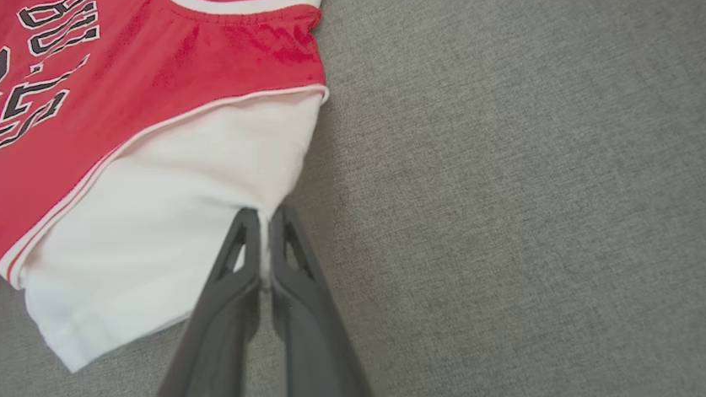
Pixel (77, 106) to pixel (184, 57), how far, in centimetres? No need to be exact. Approximately 7 cm.
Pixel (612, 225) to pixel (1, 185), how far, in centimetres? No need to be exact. Approximately 29 cm.
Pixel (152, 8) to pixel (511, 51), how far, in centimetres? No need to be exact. Approximately 20 cm.
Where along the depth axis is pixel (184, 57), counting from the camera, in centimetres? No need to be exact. Approximately 21 cm.
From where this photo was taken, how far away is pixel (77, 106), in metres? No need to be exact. Approximately 0.21 m.
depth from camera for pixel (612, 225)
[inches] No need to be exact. Approximately 7 in.
